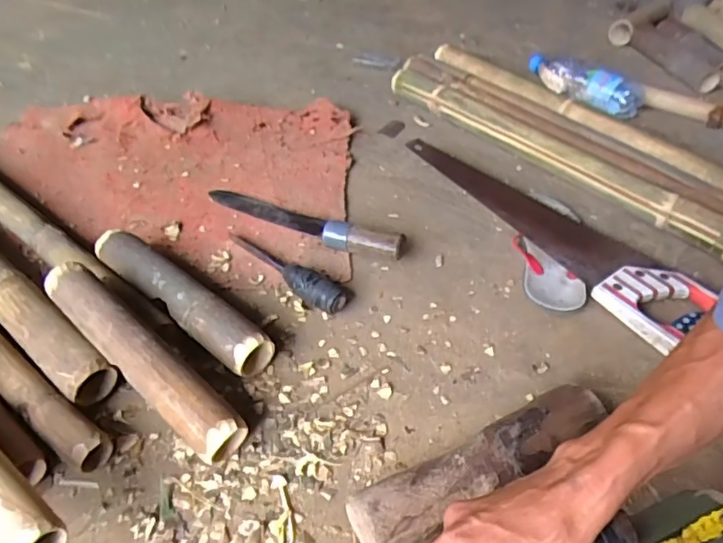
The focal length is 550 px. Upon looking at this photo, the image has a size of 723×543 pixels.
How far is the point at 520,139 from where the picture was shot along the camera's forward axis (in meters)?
0.865

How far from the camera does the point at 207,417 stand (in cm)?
51.7

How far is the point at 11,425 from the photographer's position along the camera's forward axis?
52.2cm

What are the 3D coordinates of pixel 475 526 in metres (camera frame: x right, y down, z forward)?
(0.067, 0.149, 0.325)

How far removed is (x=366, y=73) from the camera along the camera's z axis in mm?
1129

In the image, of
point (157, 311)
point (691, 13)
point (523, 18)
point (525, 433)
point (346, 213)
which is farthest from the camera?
point (523, 18)

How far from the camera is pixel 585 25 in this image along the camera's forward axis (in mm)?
1217

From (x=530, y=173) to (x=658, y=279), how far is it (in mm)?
270

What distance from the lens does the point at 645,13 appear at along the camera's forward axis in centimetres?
115.4

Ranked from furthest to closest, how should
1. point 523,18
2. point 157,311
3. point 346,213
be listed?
point 523,18, point 346,213, point 157,311

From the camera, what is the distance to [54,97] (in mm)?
1096

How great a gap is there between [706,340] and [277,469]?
1.252 ft

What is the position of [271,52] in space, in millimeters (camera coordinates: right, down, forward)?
(-203, -495, 1255)

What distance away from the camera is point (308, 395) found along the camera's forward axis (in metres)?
0.595

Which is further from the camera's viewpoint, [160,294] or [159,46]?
[159,46]

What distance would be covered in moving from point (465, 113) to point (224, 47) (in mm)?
635

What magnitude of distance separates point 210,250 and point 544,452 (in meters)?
0.475

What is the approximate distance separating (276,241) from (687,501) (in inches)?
21.16

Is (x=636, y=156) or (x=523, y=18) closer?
(x=636, y=156)

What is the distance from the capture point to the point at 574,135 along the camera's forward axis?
0.854 m

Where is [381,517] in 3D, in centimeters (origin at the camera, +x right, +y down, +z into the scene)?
(1.6, 19.6, 44.2)

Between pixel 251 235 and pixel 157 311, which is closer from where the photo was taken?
pixel 157 311

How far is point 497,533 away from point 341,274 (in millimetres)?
439
